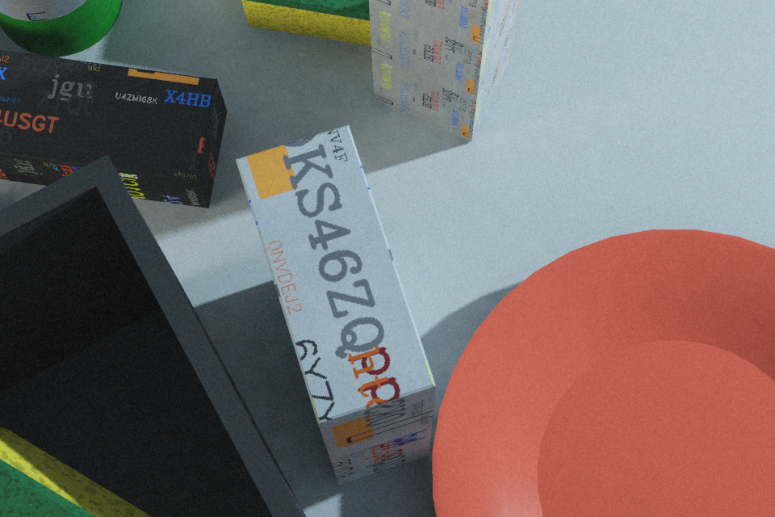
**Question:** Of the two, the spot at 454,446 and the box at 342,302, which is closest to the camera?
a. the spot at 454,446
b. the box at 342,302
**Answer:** b

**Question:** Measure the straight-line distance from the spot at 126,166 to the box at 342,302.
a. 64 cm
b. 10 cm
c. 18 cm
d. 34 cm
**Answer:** c

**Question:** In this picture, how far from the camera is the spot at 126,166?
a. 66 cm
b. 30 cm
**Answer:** a

